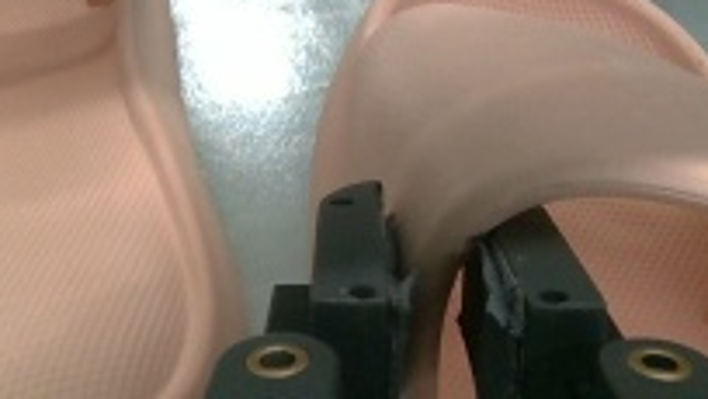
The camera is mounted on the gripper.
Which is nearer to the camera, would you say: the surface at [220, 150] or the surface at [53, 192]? The surface at [53, 192].
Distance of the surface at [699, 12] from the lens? Approx. 30.1 cm.
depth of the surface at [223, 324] Approx. 16.2 cm.
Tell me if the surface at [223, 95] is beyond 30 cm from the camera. No.
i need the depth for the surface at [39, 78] Approx. 21.3 cm.
